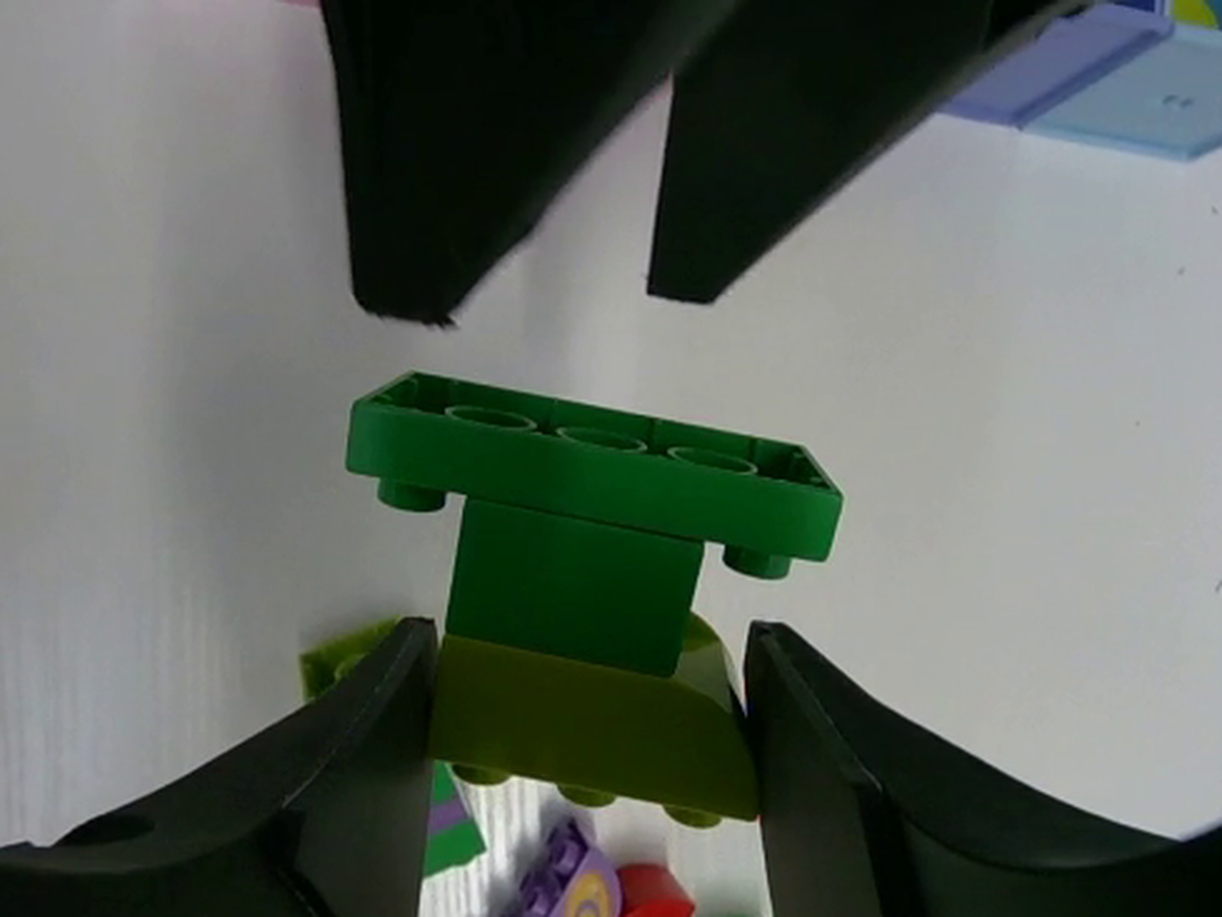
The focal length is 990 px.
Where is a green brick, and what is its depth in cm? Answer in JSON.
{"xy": [541, 583], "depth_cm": 12.8}
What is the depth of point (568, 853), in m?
0.290
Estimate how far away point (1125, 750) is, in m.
0.358
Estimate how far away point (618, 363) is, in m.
0.320
